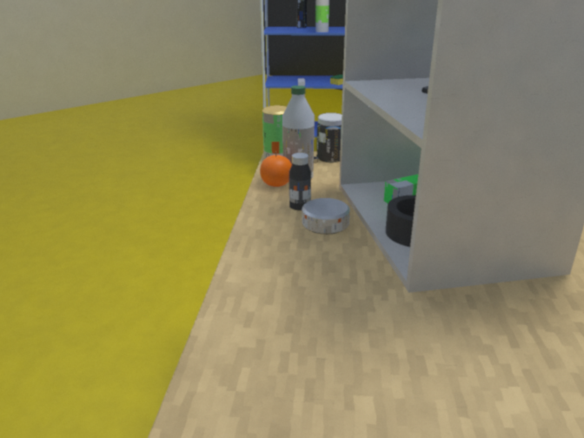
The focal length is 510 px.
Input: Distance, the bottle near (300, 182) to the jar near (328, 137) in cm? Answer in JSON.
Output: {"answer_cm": 26.7}
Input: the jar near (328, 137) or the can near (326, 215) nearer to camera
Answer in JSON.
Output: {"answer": "can"}
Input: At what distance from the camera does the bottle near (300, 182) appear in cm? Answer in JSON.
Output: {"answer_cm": 94.1}
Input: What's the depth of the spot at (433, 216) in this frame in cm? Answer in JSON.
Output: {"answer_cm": 67.3}
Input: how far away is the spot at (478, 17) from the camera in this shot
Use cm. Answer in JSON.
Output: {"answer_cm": 56.6}
